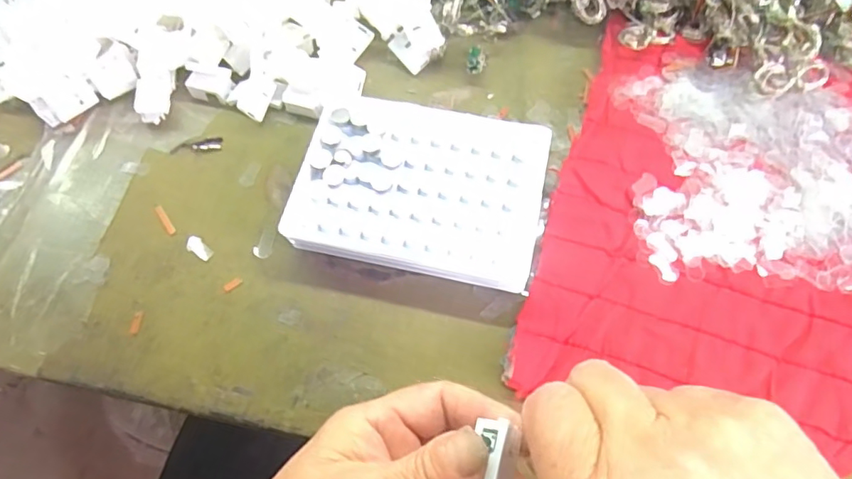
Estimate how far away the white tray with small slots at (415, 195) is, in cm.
30.0
